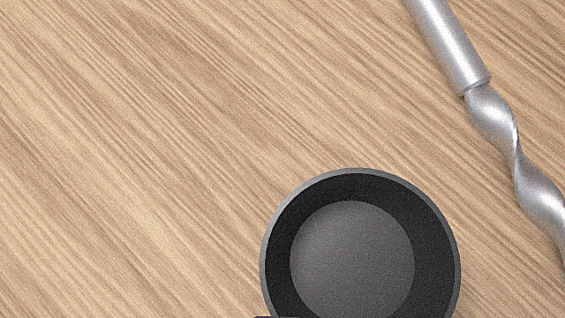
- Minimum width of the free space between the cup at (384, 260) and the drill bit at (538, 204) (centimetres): 3.3
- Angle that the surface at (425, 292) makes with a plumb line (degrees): 14
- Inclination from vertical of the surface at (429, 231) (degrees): 8
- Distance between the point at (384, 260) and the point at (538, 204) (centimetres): 5.0
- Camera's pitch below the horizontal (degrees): 78
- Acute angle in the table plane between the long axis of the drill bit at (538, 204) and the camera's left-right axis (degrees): 65
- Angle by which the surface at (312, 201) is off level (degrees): 75
